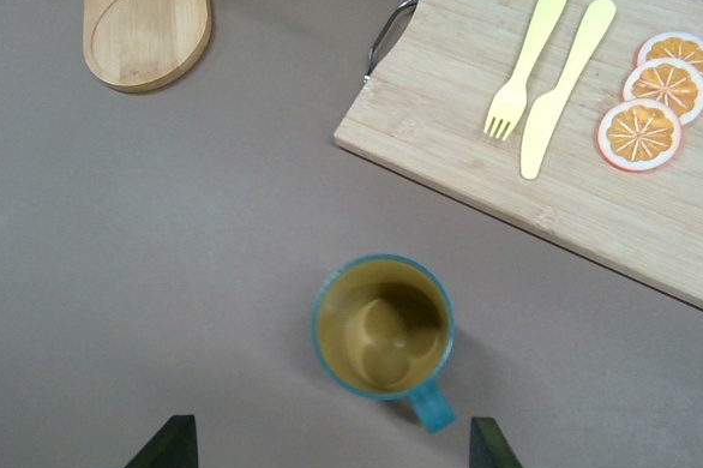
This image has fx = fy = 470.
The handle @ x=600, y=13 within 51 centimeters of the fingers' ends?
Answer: yes
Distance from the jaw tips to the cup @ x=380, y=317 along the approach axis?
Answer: Approx. 19.5 centimeters.
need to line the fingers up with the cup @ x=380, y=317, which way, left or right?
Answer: Easy: right.
